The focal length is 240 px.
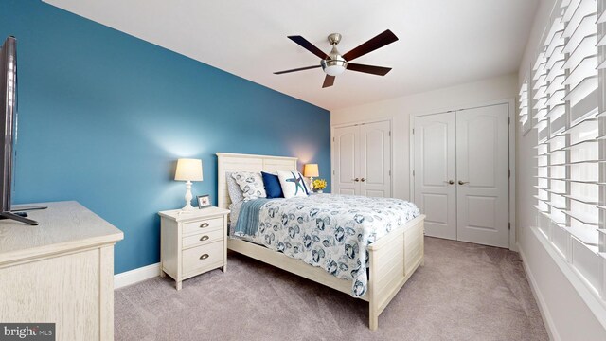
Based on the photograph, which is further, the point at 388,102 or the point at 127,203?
the point at 388,102

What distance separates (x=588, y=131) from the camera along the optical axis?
1190 mm

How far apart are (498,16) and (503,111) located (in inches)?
71.9

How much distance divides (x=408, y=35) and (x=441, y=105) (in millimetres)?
1980

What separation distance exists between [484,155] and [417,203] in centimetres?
123

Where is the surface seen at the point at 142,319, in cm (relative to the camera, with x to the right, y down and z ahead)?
(-122, 113, 181)

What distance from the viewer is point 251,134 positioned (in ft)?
11.9

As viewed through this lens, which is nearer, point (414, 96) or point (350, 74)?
point (350, 74)

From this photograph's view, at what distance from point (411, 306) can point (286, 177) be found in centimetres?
199

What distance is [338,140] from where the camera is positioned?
5.19 meters

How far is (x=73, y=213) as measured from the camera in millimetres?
1332

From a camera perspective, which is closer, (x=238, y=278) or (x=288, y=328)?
(x=288, y=328)

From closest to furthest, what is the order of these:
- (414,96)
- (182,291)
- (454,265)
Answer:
1. (182,291)
2. (454,265)
3. (414,96)

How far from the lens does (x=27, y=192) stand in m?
1.88

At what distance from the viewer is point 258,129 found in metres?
3.74

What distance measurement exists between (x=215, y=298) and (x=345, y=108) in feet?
13.7

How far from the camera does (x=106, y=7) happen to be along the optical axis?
2.01 m

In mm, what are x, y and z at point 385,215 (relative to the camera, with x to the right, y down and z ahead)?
(731, 397, 2105)

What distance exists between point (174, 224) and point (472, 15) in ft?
10.9

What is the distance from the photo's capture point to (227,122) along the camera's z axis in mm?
3299

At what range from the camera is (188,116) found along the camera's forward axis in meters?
2.87

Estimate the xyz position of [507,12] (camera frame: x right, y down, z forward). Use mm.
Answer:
(1769, -1367, 2068)

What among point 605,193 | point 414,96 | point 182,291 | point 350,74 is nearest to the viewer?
point 605,193
